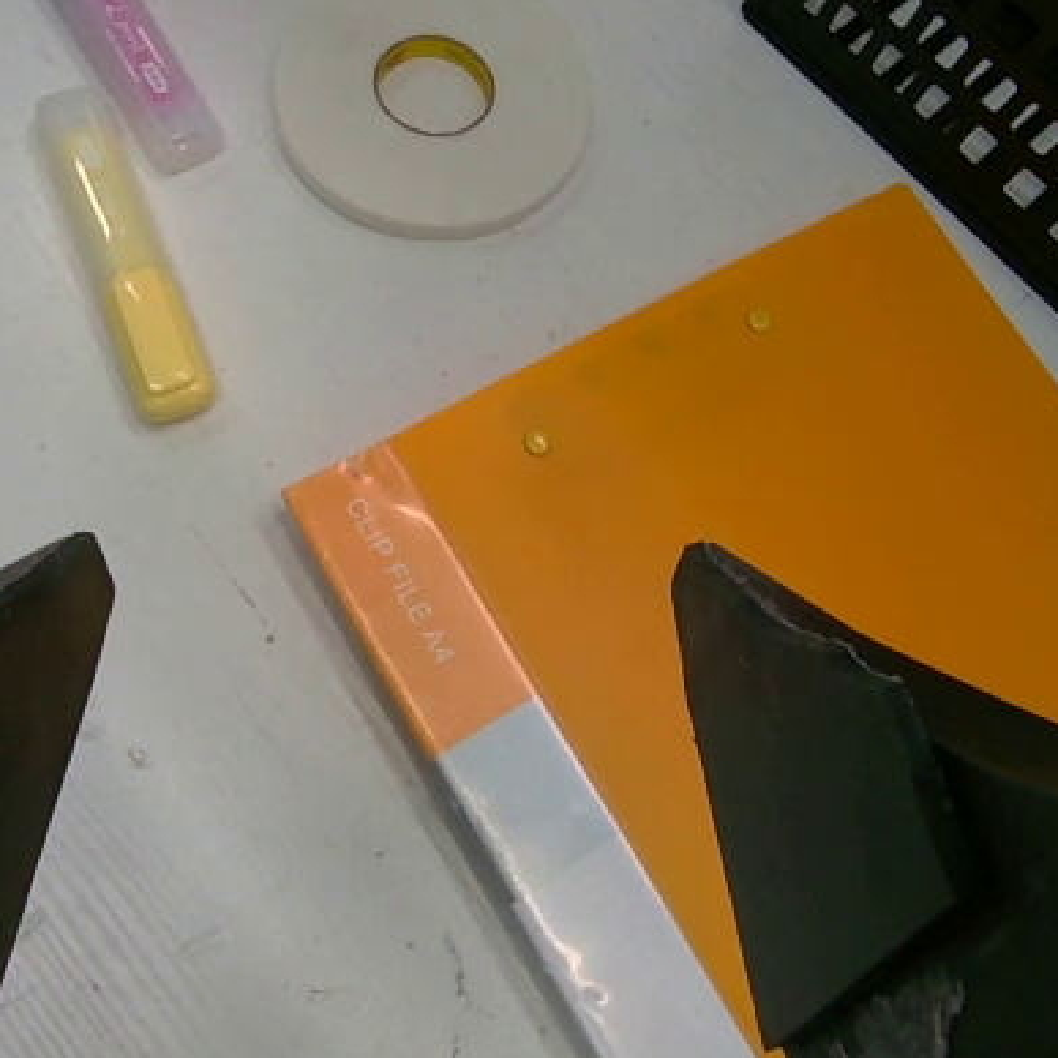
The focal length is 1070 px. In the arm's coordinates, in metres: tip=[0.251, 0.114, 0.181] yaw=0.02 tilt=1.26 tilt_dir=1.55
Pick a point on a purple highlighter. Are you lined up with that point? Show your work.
Purple highlighter: pixel (156, 99)
Going straight down, the gripper lands at: (343, 718)
Error right in the image ≈ -0.070 m
Error up in the image ≈ 0.193 m
Image right, in the arm's axes = (cos(yaw), sin(yaw)) = (cos(0.02), sin(0.02)) = (1.000, 0.020)
Image up, in the arm's axes = (-sin(yaw), cos(yaw)) = (-0.020, 1.000)
Move = error right × image right + error up × image up = -0.070 × (1.000, 0.020) + 0.193 × (-0.020, 1.000) = (-0.074, 0.192) m
Target = tip + move = (0.251, 0.114) + (-0.074, 0.192) = (0.177, 0.306) m
Distance to move = √((-0.074)² + 0.192²) = 0.206 m
Lined up (within 0.02 m)? 0.206 ≥ 0.02, so no
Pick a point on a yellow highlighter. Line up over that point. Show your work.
Yellow highlighter: pixel (170, 372)
Going straight down, the gripper lands at: (343, 718)
Error right in the image ≈ -0.056 m
Error up in the image ≈ 0.096 m
Image right, in the arm's axes = (cos(yaw), sin(yaw)) = (cos(0.02), sin(0.02)) = (1.000, 0.020)
Image up, in the arm's axes = (-sin(yaw), cos(yaw)) = (-0.020, 1.000)
Move = error right × image right + error up × image up = -0.056 × (1.000, 0.020) + 0.096 × (-0.020, 1.000) = (-0.058, 0.095) m
Target = tip + move = (0.251, 0.114) + (-0.058, 0.095) = (0.193, 0.209) m
Distance to move = √((-0.058)² + 0.095²) = 0.111 m
Lined up to begin with (within 0.02 m)? 0.111 ≥ 0.02, so no
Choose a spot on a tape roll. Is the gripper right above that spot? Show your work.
Tape roll: pixel (467, 181)
Going straight down, the gripper lands at: (343, 718)
Error right in the image ≈ 0.033 m
Error up in the image ≈ 0.172 m
Image right, in the arm's axes = (cos(yaw), sin(yaw)) = (cos(0.02), sin(0.02)) = (1.000, 0.020)
Image up, in the arm's axes = (-sin(yaw), cos(yaw)) = (-0.020, 1.000)
Move = error right × image right + error up × image up = 0.033 × (1.000, 0.020) + 0.172 × (-0.020, 1.000) = (0.030, 0.173) m
Target = tip + move = (0.251, 0.114) + (0.030, 0.173) = (0.281, 0.287) m
Distance to move = √(0.030² + 0.173²) = 0.176 m
Lined up (within 0.02 m)? 0.176 ≥ 0.02, so no
